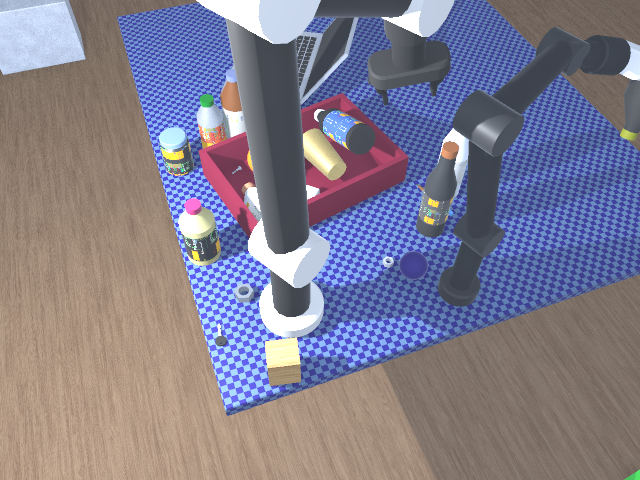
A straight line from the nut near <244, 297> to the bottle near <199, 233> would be 0.15 m long.
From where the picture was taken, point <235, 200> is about 1.16 m away.
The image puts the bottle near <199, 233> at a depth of 1.07 m.
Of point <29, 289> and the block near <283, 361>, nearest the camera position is the block near <283, 361>.
